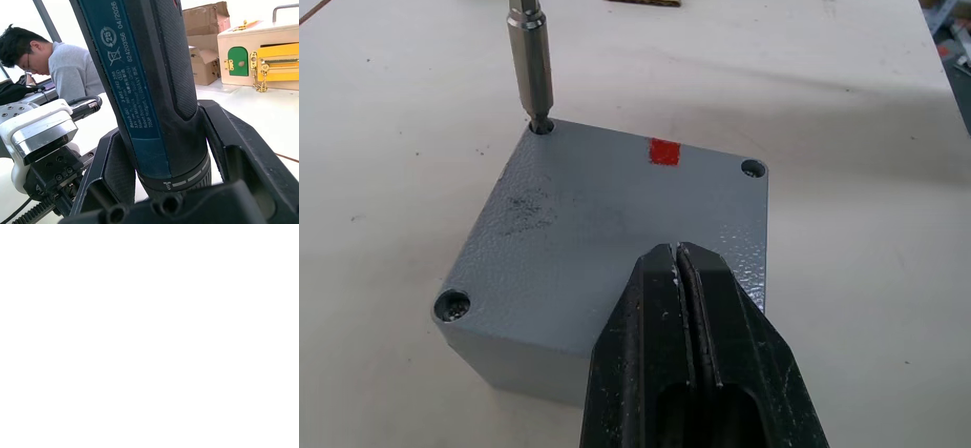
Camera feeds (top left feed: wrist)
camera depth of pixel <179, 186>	0.08 m
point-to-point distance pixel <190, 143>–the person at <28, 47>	1.13 m
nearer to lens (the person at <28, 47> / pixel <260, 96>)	pixel <260, 96>
